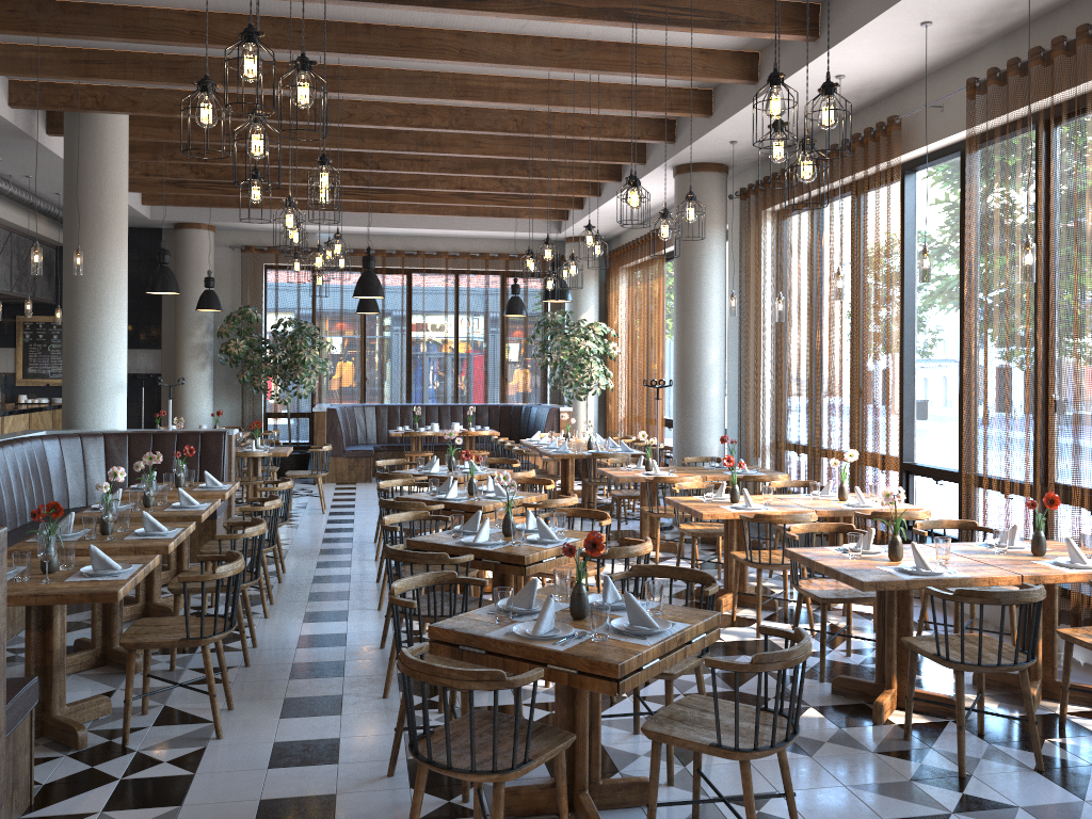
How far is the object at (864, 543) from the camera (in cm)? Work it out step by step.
Opposite edges: (834, 548), (887, 547)
Real span ≈ 29.5 cm
Apparent span = √((887 − 834)² + (548 − 547)²) = 53 px
Focal length ≈ 940 px
Depth = focal length × real span / apparent span = 940 × 29.5 / 53 = 523.2 cm
